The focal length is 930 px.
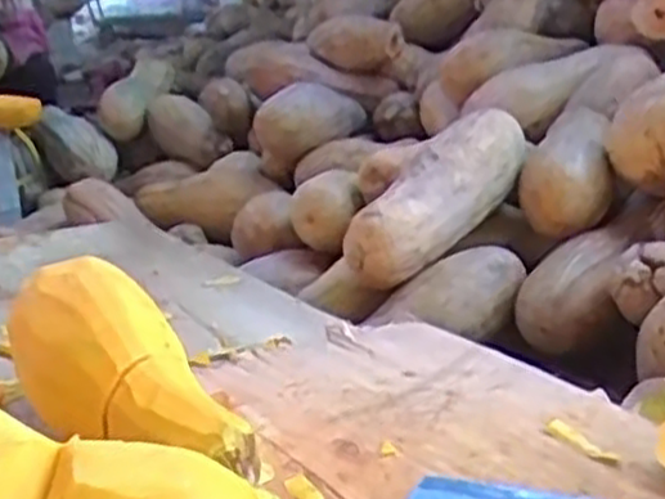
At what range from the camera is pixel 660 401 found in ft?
2.41

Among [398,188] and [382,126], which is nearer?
[398,188]

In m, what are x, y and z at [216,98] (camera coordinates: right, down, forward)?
(-0.291, -0.381, 2.344)

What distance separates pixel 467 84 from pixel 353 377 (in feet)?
3.00

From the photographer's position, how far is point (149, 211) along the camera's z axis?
198.9cm

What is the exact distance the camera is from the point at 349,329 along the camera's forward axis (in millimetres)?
920

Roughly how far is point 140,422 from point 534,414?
1.012ft

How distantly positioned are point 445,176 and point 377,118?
875mm

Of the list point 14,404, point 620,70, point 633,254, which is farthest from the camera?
point 620,70

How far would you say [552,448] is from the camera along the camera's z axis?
689 mm

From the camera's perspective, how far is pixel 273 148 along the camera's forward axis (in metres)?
1.79

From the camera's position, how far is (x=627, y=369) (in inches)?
39.35

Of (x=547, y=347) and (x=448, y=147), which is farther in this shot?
(x=448, y=147)

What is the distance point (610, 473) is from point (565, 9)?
1.35 meters

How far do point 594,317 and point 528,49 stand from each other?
2.618 feet

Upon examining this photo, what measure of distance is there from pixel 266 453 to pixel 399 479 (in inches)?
4.02

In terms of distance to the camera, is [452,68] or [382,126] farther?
[382,126]

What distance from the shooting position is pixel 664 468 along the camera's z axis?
647 mm

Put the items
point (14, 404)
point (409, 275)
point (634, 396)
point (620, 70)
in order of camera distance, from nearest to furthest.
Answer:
point (634, 396) < point (14, 404) < point (409, 275) < point (620, 70)

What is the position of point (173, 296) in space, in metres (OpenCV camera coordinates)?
(-0.180, 0.053, 1.054)

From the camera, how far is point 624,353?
1012mm

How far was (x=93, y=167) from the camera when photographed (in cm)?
228.8

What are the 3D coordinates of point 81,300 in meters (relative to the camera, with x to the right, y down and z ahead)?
(-0.184, 0.037, 0.683)
